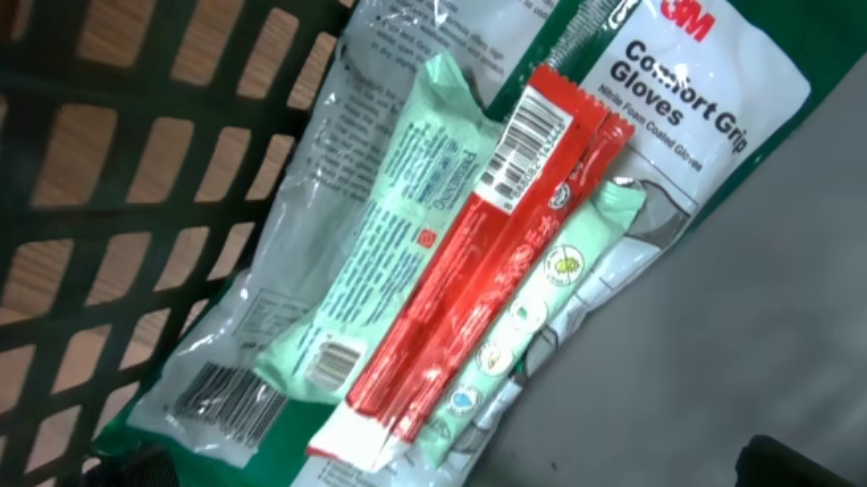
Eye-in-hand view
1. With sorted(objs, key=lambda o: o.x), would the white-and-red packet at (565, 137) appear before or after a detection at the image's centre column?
after
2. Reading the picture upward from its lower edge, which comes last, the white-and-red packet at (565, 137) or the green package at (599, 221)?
the white-and-red packet
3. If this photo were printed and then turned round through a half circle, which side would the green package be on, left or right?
left
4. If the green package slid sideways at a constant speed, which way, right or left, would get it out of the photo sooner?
right
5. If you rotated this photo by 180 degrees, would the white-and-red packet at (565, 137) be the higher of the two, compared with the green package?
no
